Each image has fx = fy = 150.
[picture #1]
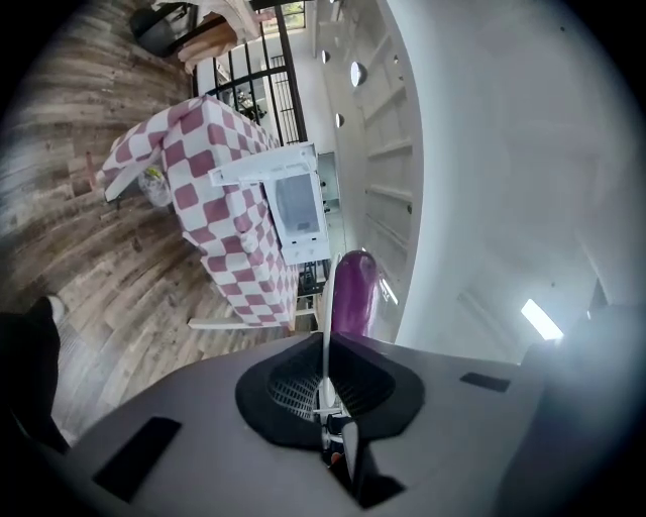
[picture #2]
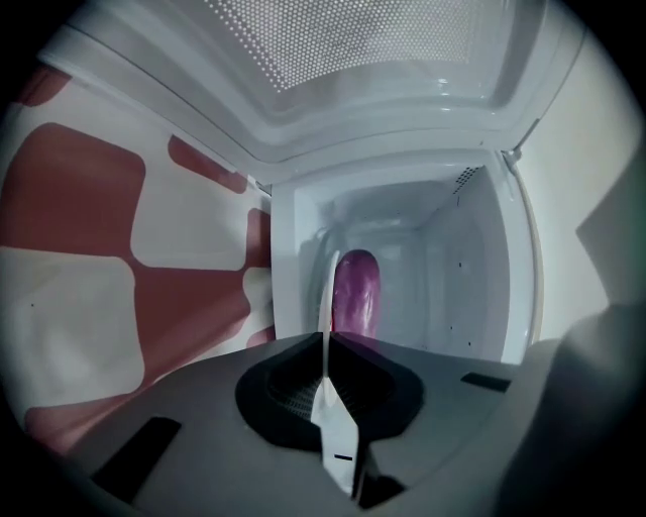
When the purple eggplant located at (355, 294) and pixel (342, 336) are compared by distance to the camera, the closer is pixel (342, 336).
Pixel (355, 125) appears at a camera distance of 3.2 inches.
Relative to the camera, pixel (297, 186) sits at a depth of 5.6 inches.
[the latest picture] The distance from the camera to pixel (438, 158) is 3.7 inches.
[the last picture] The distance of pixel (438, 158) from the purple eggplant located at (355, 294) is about 5.3 inches.
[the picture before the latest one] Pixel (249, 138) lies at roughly 20.7 inches from the camera.
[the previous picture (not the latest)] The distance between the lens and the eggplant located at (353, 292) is 5.3 inches.
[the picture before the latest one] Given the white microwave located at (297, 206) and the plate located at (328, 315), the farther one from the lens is the white microwave.
